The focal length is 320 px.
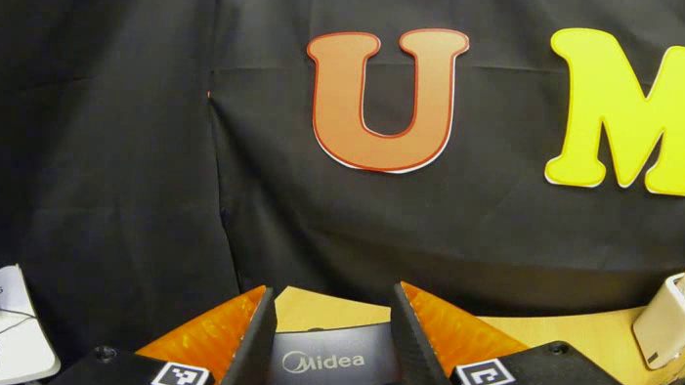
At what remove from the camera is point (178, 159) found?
0.68 m

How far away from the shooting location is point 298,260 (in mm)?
767

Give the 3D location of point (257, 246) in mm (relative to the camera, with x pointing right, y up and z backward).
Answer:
(-229, -171, -812)

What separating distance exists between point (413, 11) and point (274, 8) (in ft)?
1.12

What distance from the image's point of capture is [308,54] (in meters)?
0.60

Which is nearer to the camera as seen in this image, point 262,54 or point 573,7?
point 573,7

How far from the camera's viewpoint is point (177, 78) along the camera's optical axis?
2.048 feet

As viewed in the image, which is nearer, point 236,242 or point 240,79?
point 240,79

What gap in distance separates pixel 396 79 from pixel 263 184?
40.7 cm

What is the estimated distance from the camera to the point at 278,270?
0.81 meters

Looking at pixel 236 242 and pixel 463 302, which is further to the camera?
pixel 236 242

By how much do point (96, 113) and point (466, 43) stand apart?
0.80 meters

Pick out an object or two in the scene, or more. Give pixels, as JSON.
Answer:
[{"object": "wooden table", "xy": [574, 331]}]

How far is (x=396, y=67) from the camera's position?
534 mm

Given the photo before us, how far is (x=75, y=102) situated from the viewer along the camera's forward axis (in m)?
0.48

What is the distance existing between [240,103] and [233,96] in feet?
0.10

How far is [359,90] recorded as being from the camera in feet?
1.89

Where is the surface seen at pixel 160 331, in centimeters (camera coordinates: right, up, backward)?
(-53.7, -49.3, -73.0)
